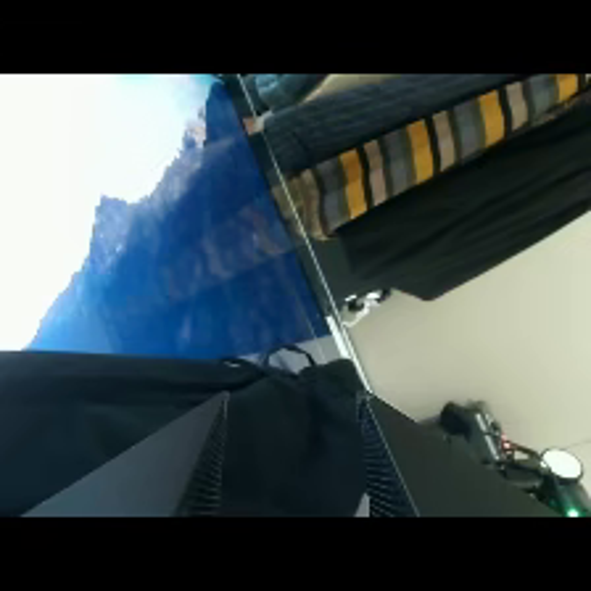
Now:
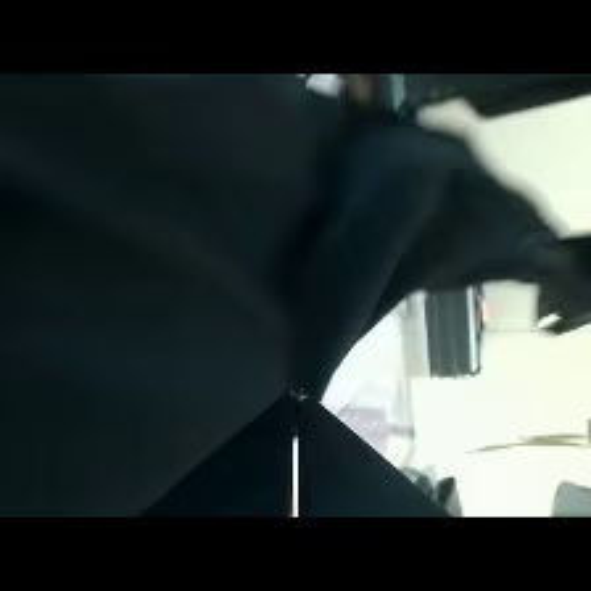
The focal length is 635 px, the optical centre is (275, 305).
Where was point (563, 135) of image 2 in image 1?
[529, 269]
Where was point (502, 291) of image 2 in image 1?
[532, 415]
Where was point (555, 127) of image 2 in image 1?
[520, 265]
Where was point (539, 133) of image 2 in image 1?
[508, 273]
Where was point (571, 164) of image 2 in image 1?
[546, 291]
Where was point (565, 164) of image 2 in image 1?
[541, 292]
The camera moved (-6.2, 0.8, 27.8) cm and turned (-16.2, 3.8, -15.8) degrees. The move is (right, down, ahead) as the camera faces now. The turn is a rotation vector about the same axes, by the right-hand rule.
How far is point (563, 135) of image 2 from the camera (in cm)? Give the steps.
Match in image 1: (529, 269)
Lens distortion: small
Corrected for the turn = (529, 269) rotated by (16.2, -3.8, 15.8) degrees = (516, 155)
Parallax in x = 516 - 563 = -47 px
Pixels from centre = 516 - 275 = 241 px
Depth = (focal length × move right - pixels from centre × move ahead) / parallax = (635 × (-6.2) - 241 × 27.8) / (-47) = (-3937 - 6699.8) / (-47) = -10636.8 / (-47) = 226.3 cm
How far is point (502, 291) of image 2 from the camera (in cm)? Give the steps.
Match in image 1: (532, 415)
Lens distortion: small
Corrected for the turn = (532, 415) rotated by (16.2, -3.8, 15.8) degrees = (466, 293)
Parallax in x = 466 - 502 = -36 px
Pixels from centre = 466 - 275 = 191 px
Depth = (focal length × move right - pixels from centre × move ahead) / parallax = (635 × (-6.2) - 191 × 27.8) / (-36) = (-3937 - 5309.8) / (-36) = -9246.8 / (-36) = 256.9 cm
